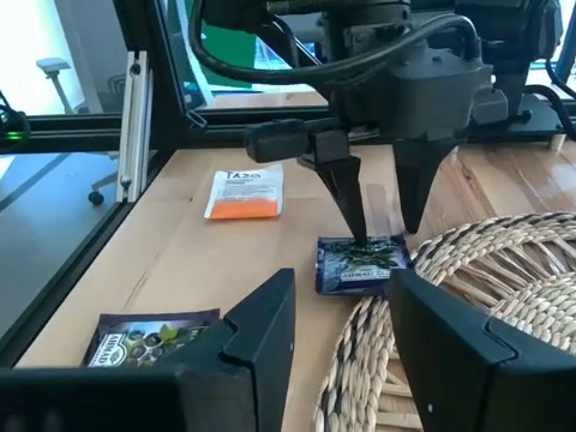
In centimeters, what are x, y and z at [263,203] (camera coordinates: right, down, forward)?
(-2.1, -1.1, 34.0)

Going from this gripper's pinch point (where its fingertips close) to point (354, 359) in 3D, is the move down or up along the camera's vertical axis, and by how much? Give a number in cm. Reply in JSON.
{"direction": "down", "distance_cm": 6.2}

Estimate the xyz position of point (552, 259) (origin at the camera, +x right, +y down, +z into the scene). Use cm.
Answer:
(18.7, 3.1, 26.1)

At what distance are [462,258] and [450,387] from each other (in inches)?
8.84

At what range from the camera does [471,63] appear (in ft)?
0.655

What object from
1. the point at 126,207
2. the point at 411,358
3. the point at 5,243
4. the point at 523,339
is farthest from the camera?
the point at 5,243

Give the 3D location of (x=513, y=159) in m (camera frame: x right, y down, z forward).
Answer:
(0.231, -0.058, 0.383)

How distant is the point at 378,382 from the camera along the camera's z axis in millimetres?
203

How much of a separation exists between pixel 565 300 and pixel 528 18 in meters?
0.246

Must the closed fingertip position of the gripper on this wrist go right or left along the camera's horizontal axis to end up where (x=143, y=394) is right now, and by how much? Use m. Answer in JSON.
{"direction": "left", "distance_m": 0.030}

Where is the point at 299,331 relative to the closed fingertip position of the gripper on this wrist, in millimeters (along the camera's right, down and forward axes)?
(-9, 53, 132)

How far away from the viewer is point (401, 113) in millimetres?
204

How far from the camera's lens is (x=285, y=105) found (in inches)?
18.84

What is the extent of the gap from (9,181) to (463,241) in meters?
2.196

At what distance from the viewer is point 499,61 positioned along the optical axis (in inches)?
14.07

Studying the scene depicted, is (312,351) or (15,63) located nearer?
(312,351)

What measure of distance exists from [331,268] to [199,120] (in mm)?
256

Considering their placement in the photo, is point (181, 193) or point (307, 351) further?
point (181, 193)

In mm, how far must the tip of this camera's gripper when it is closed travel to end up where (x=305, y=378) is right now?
128

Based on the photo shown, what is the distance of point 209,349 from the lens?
2.46 inches

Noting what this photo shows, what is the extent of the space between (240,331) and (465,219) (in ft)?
0.961

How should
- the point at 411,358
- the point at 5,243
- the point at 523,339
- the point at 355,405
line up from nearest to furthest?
the point at 523,339
the point at 411,358
the point at 355,405
the point at 5,243

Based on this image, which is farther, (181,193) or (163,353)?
(181,193)

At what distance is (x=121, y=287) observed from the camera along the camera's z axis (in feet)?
0.930

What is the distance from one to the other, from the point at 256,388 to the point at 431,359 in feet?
0.121

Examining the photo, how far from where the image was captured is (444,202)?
336mm

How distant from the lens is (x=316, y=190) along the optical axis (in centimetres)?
37.4
